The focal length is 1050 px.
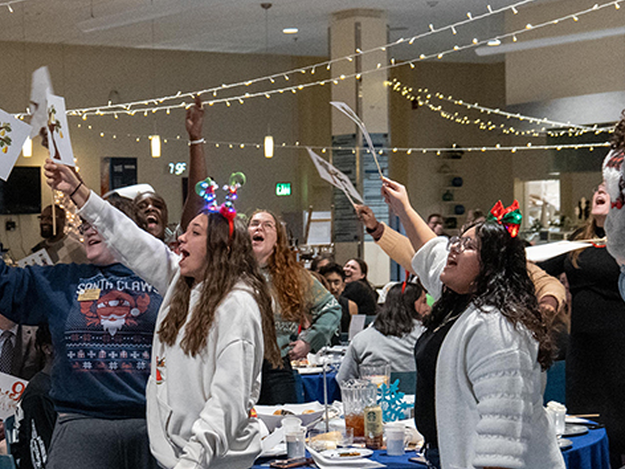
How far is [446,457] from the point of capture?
2910 mm

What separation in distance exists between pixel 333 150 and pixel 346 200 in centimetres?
90

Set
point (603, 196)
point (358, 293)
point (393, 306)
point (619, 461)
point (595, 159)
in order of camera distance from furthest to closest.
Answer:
point (595, 159) > point (358, 293) > point (393, 306) > point (619, 461) > point (603, 196)

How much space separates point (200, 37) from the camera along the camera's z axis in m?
15.6

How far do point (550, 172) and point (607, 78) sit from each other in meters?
1.57

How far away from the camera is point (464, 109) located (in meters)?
18.5

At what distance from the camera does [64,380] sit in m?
3.68

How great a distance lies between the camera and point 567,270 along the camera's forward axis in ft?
15.8

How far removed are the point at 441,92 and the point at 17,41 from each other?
711cm

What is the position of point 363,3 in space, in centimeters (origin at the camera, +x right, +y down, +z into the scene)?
(64, -291, 1325)

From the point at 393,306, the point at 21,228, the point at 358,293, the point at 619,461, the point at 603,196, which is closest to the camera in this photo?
the point at 603,196

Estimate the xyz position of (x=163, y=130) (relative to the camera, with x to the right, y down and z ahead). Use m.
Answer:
(-2.37, -1.65, 16.87)

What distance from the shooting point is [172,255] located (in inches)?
152

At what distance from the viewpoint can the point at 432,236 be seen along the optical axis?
11.9 ft

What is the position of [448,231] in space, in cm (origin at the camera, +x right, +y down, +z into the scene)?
(227, -6, 1748)

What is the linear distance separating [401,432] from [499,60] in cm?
1497

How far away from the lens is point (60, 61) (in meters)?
16.1

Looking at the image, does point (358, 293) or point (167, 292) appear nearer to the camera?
point (167, 292)

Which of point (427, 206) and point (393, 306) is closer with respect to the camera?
point (393, 306)

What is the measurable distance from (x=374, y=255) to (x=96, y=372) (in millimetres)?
10938

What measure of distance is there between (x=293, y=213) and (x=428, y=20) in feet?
14.6

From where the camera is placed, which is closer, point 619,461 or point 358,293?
point 619,461

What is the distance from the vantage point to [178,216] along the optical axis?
17.1 meters
